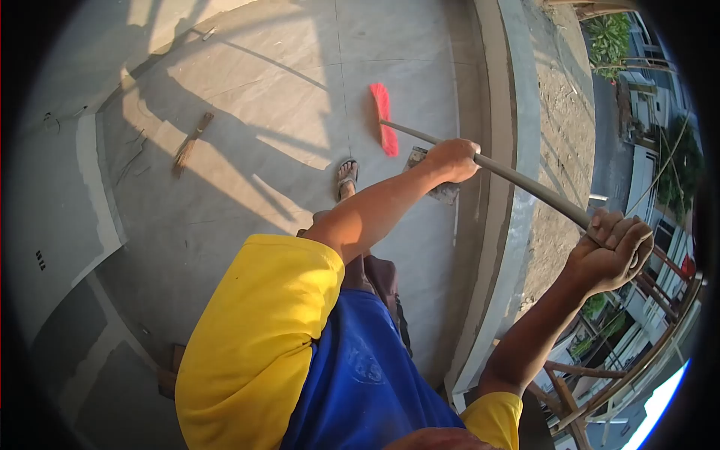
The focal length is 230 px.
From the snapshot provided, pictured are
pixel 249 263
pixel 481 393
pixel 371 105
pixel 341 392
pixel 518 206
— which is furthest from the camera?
pixel 371 105

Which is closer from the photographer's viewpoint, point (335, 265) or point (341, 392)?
point (341, 392)

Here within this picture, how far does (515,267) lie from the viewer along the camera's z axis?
1.038 metres

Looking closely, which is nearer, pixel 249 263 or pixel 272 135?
pixel 249 263

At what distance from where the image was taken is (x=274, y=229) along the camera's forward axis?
1.375 m

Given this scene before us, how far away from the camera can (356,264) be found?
580mm

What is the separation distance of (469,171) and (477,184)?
0.999m

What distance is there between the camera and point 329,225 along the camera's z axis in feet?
0.985

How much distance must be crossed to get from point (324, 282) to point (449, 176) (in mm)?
283

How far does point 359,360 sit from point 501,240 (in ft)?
3.621

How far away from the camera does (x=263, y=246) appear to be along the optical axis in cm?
23.1

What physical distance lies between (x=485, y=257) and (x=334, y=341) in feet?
4.228

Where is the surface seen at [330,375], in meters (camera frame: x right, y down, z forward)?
(-0.025, 0.124, 0.161)

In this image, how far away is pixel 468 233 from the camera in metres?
1.319

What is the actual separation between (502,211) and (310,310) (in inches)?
45.39

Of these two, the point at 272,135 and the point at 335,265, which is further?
the point at 272,135

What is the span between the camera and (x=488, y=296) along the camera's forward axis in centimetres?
116.3

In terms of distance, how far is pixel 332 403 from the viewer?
13.9cm

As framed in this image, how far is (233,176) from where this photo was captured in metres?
1.217

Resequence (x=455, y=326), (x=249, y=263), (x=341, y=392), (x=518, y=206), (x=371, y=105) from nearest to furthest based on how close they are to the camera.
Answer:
1. (x=341, y=392)
2. (x=249, y=263)
3. (x=518, y=206)
4. (x=371, y=105)
5. (x=455, y=326)

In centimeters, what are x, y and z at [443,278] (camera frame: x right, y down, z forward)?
(56.6, 35.2, 146.5)

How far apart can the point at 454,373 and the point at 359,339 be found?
6.699 feet

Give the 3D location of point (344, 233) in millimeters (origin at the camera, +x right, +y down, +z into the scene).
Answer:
(-21, 9, 303)
